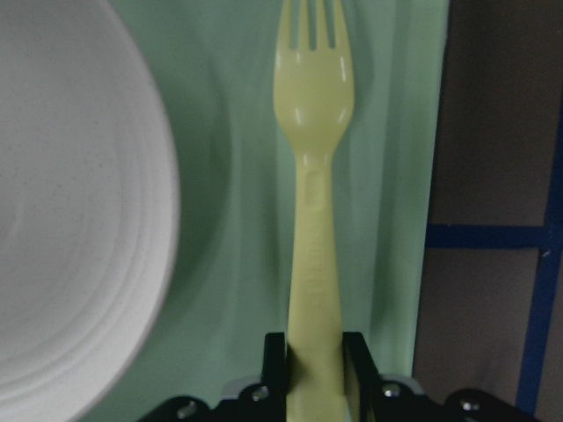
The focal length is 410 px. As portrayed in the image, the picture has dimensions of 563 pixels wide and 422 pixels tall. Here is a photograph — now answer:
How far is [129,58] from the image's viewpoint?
0.429 ft

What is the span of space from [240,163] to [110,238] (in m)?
0.057

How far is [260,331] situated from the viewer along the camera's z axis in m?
0.167

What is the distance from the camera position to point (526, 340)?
176mm

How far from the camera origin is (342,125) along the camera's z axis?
0.147 meters

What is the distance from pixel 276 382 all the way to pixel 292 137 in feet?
0.270

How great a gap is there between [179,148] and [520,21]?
0.452ft

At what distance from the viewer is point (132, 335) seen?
142mm

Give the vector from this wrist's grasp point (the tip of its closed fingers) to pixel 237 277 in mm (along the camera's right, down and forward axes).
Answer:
(-30, -32, 3)

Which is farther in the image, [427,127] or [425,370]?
[425,370]

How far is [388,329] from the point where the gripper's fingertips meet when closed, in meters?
0.033

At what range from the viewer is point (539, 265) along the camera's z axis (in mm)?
170

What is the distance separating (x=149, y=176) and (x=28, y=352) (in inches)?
3.49

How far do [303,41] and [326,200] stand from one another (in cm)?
5.7

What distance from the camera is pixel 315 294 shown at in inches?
5.74

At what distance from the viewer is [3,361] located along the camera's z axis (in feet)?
0.524

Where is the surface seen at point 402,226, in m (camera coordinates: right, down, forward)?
(0.046, 0.005, 0.159)

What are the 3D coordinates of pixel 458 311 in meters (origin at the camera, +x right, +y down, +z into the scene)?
(0.074, 0.042, 0.172)

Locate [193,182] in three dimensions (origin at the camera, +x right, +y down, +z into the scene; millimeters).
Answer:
(-34, -11, 157)

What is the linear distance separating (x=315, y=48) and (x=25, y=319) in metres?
0.153

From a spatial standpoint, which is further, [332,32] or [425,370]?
[425,370]

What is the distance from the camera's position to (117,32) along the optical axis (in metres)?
0.129

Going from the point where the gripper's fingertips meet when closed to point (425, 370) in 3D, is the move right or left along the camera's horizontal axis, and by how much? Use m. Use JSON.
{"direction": "right", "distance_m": 0.049}
